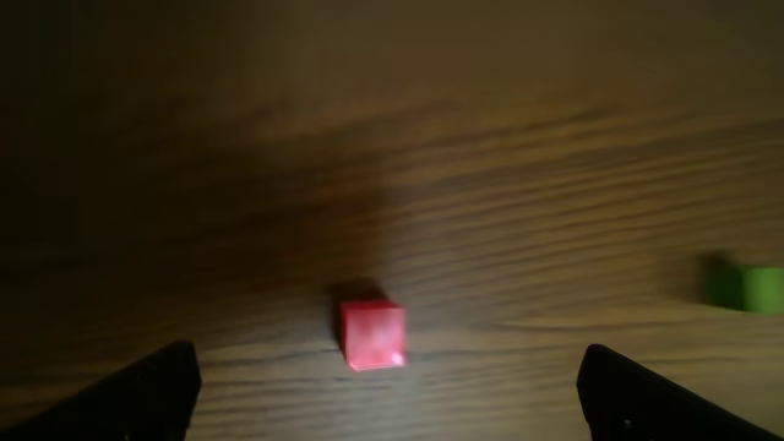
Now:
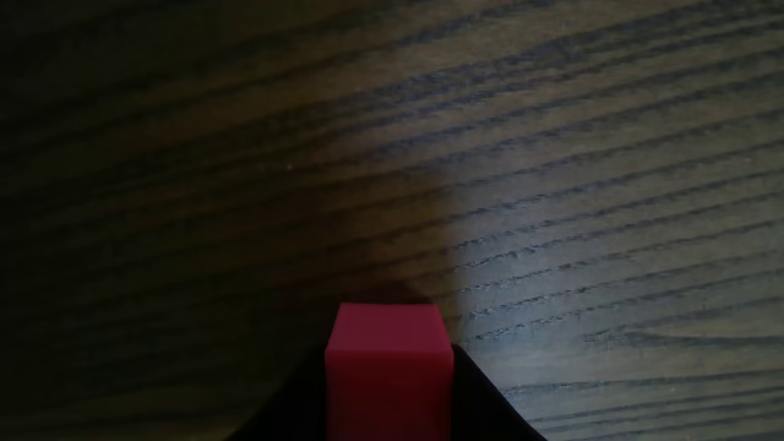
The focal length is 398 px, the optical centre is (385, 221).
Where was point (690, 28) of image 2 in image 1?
[513, 169]
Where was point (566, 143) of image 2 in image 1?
[457, 220]
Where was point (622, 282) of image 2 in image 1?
[489, 294]
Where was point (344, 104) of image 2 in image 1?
[347, 195]
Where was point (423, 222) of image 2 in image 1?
[385, 257]
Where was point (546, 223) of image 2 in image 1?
[449, 261]
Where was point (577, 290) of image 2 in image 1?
[466, 298]
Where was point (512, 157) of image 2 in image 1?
[431, 226]
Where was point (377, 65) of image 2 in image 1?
[364, 177]
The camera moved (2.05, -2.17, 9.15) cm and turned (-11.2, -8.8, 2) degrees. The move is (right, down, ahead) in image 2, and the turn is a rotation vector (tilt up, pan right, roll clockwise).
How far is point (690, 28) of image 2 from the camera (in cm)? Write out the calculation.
Match in image 1: (513, 169)
Lens distortion: small
Corrected for the turn = (513, 169) rotated by (11.2, 8.8, -2) degrees = (590, 74)
Parallax in x = 590 - 690 = -100 px
Pixels from centre = 590 - 385 = 205 px
Depth = (focal length * move right - pixels from centre * move ahead) / parallax = (398 * 2.05 - 205 * 9.15) / (-100) = (815.9 - 1875.75) / (-100) = -1059.85 / (-100) = 10.6 cm
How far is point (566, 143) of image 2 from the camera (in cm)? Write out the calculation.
Match in image 1: (457, 220)
Lens distortion: small
Corrected for the turn = (457, 220) rotated by (11.2, 8.8, -2) degrees = (523, 135)
Parallax in x = 523 - 566 = -43 px
Pixels from centre = 523 - 385 = 138 px
Depth = (focal length * move right - pixels from centre * move ahead) / parallax = (398 * 2.05 - 138 * 9.15) / (-43) = (815.9 - 1262.7) / (-43) = -446.8 / (-43) = 10.4 cm
